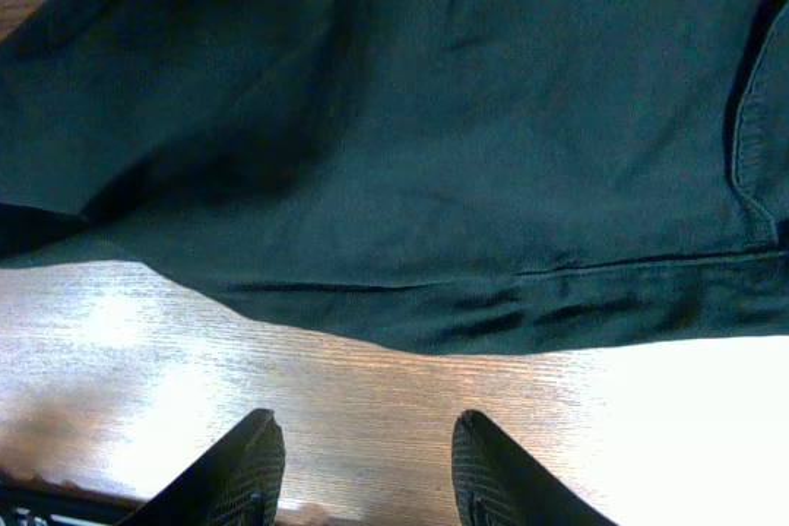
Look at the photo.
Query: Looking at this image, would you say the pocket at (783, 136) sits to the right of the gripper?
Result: Yep
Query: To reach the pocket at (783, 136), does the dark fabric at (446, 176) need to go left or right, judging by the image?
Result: Right
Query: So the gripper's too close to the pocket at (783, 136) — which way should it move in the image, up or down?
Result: Down
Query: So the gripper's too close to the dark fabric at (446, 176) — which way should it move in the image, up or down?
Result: Down
